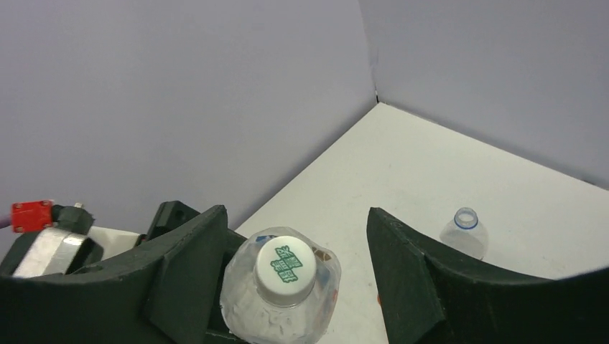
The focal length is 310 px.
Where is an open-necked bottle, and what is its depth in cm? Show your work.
Position in the image: (466, 233)
Edges: (450, 222), (488, 241)
Size in pixels = √((488 - 450)² + (241 - 222)²) = 42 px
Actual size ≈ 6.4 cm
Distance from the camera = focal length · actual size / size in pixels = 310 · 6.4 / 42 = 47.2 cm
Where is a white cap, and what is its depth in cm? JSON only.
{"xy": [286, 266], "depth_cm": 15.3}
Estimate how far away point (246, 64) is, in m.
0.662
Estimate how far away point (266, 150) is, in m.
0.801
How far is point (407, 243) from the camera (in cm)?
9.4
